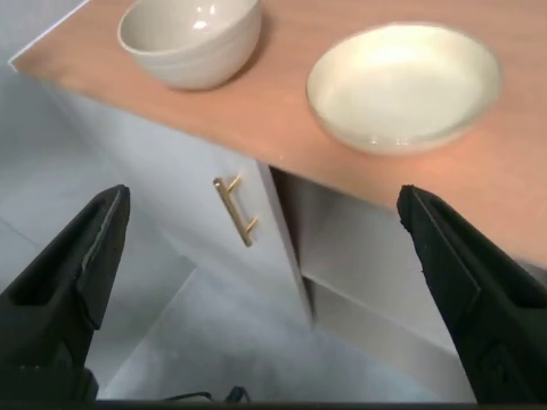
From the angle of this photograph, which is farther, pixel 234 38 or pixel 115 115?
pixel 115 115

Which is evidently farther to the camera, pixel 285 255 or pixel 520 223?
pixel 285 255

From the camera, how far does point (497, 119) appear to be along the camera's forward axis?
0.953 ft

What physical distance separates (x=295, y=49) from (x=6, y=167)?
503mm

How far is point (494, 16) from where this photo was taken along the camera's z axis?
0.371 m

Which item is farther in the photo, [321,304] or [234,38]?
[321,304]

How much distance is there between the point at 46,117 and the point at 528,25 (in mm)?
651

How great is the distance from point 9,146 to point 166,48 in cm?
35.5

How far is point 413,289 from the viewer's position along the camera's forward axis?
1.933ft

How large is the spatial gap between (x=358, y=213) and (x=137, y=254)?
546 mm

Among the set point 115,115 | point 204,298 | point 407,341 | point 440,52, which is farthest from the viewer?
point 204,298

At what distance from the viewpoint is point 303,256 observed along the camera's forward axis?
649 mm

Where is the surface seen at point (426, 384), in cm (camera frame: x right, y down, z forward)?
(29.5, 35.0, 75.6)

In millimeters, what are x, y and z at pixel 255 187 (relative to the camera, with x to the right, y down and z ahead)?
(-21, -20, 420)

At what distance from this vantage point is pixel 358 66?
342 millimetres

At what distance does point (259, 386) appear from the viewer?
0.923m

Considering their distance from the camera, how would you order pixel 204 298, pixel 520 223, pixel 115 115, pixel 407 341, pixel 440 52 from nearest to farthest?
pixel 520 223
pixel 440 52
pixel 115 115
pixel 407 341
pixel 204 298

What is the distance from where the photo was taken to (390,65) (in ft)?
1.108

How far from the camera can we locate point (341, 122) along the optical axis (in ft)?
1.013

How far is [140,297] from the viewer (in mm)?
977

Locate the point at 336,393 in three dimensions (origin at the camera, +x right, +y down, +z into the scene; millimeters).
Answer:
(144, 439, 886)

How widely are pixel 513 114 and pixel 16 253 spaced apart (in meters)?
0.751

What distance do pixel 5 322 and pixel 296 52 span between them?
0.369 m
